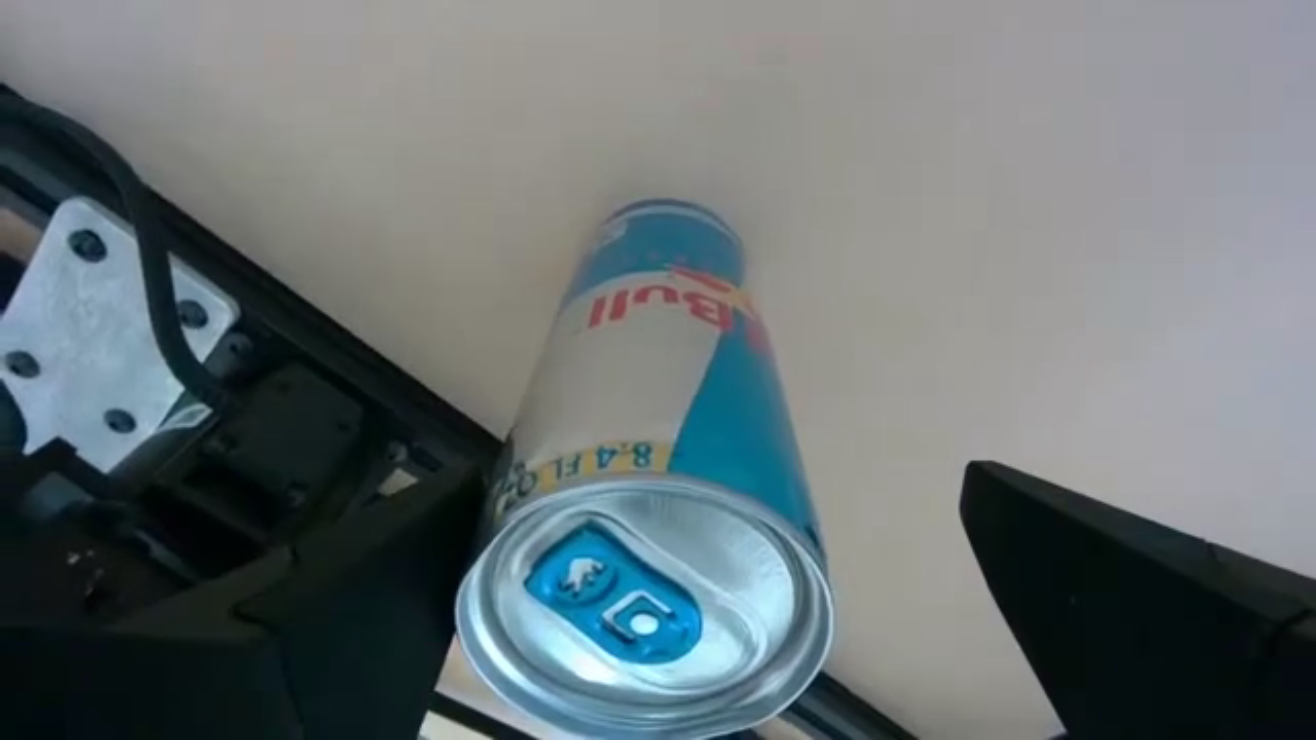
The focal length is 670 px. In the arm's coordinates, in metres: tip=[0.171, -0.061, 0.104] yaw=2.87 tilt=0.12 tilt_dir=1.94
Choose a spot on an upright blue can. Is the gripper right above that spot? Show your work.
Upright blue can: at (656, 537)
Going straight down, the gripper lands at: (725, 493)
Offset right in the image ~ -0.012 m
Offset up in the image ~ 0.001 m
Image right, in the arm's axes = (cos(yaw), sin(yaw)) = (cos(2.87), sin(2.87)) = (-0.963, 0.268)
Image up, in the arm's axes = (-sin(yaw), cos(yaw)) = (-0.268, -0.963)
Move = offset right * image right + offset up * image up = -0.012 * (-0.963, 0.268) + 0.001 * (-0.268, -0.963) = (0.011, -0.004) m
Target = tip + move = (0.171, -0.061) + (0.011, -0.004) = (0.182, -0.065) m
Length of the move = sqrt(0.011**2 + (-0.004)**2) = 0.012 m
Lined up (within 0.02 m)? 0.012 < 0.02, so yes
